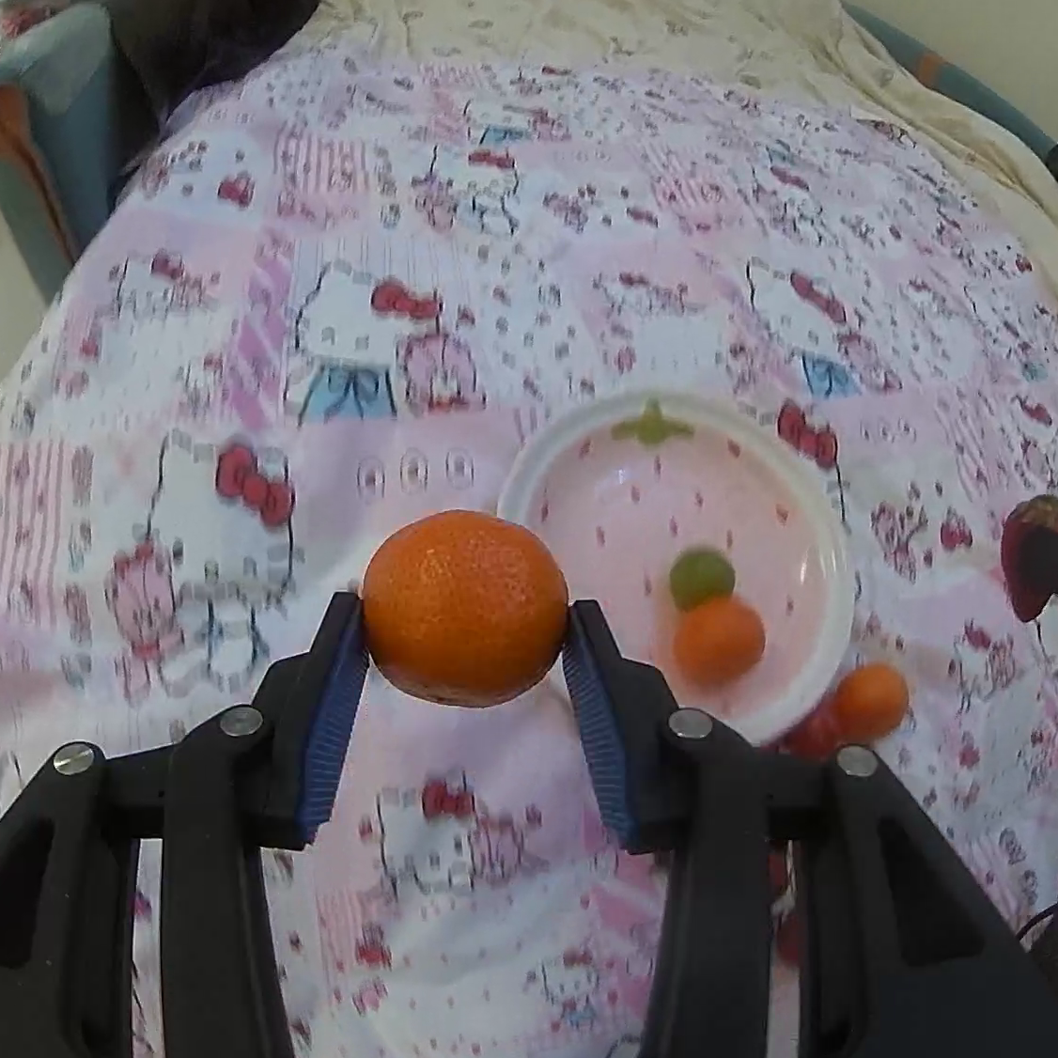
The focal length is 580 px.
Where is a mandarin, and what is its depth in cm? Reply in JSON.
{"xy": [467, 599], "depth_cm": 10.3}
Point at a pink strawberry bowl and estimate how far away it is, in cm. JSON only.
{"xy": [618, 505], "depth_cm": 30.6}
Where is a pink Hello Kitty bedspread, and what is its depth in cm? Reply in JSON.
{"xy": [316, 335], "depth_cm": 33.3}
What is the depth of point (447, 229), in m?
0.402
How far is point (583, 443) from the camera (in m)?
0.308
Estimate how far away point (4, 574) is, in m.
0.230
